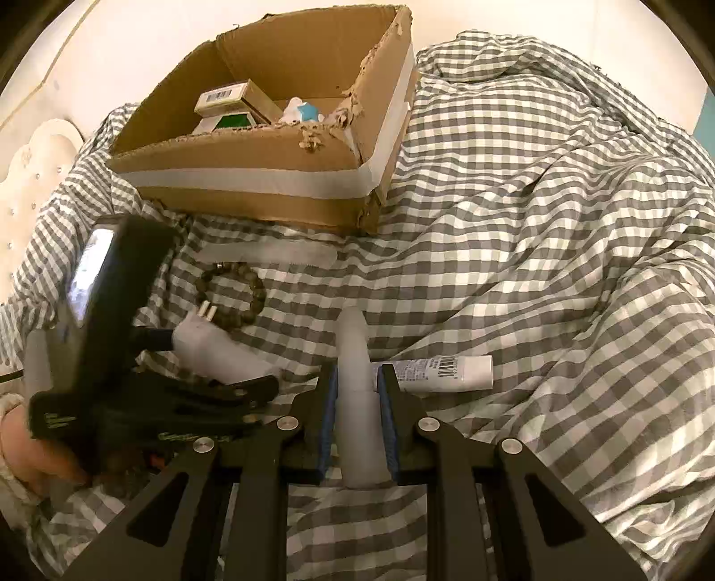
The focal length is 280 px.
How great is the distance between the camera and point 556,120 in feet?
0.679

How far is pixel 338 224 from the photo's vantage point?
0.716 ft

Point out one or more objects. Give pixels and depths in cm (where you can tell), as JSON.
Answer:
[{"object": "barcode label", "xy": [443, 371], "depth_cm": 13.9}, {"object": "white tape band", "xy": [250, 179]}]

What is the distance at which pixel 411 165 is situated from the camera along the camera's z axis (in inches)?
9.87

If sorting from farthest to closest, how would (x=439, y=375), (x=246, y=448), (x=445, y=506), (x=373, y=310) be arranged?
(x=373, y=310)
(x=439, y=375)
(x=246, y=448)
(x=445, y=506)

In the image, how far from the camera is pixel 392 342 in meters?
0.191

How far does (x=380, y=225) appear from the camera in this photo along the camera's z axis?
0.231 meters

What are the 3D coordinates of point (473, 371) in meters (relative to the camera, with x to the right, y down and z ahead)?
(0.064, 0.038, 0.133)

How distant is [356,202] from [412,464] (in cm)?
16.4

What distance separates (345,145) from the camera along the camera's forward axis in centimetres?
13.1

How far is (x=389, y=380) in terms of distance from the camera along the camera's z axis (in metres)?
0.104

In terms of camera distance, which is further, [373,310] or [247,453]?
[373,310]

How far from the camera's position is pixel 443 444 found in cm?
6.6

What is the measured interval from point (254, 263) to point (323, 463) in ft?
0.690

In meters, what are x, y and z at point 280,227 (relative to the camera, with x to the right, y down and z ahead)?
(-0.067, -0.068, 0.248)

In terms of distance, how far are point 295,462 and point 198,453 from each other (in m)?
0.028

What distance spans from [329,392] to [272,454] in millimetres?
37

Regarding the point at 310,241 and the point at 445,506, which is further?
the point at 310,241
